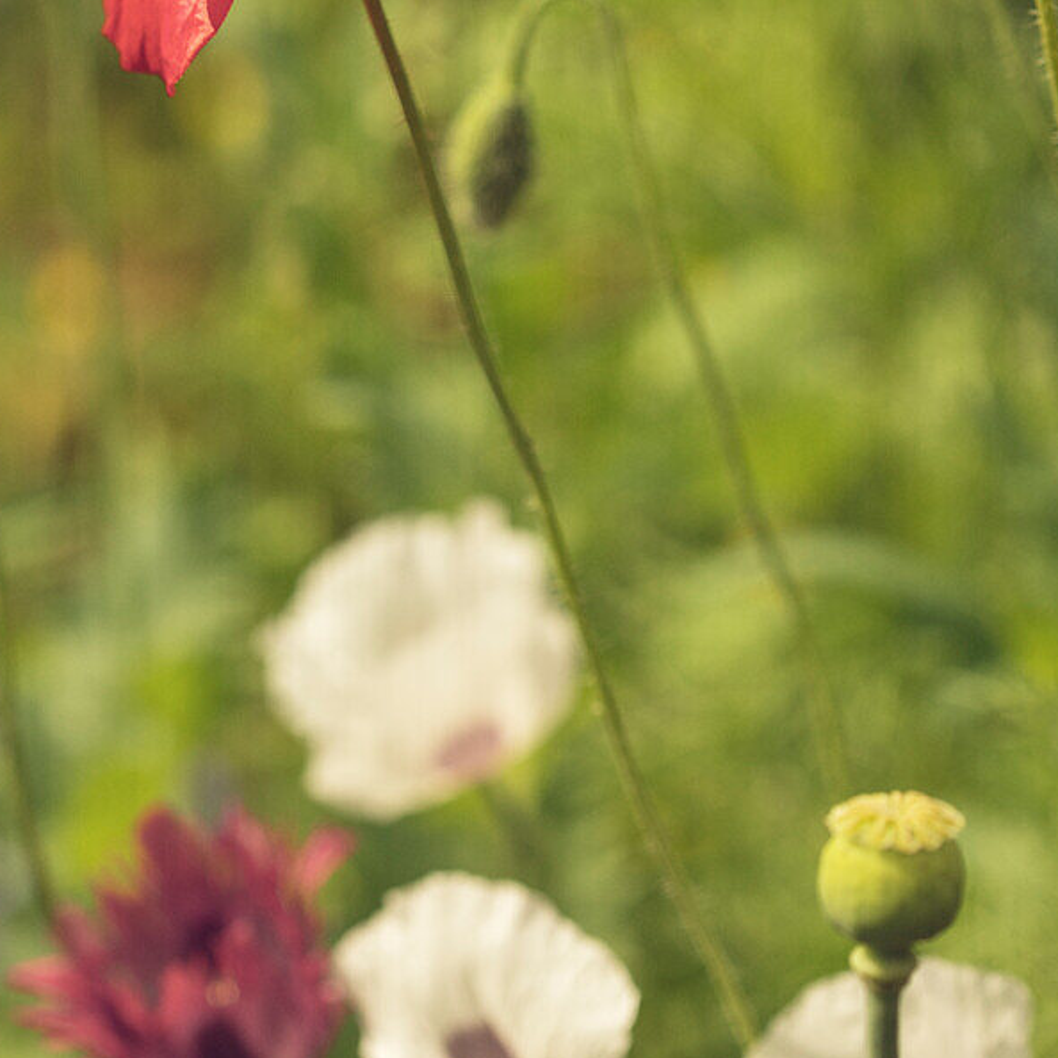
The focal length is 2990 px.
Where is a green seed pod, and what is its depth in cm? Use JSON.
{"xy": [891, 870], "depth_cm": 41.2}
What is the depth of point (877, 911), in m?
0.412
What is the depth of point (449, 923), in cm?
54.4
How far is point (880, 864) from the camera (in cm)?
41.3
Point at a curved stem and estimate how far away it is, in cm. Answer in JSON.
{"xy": [551, 520], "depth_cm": 46.5}
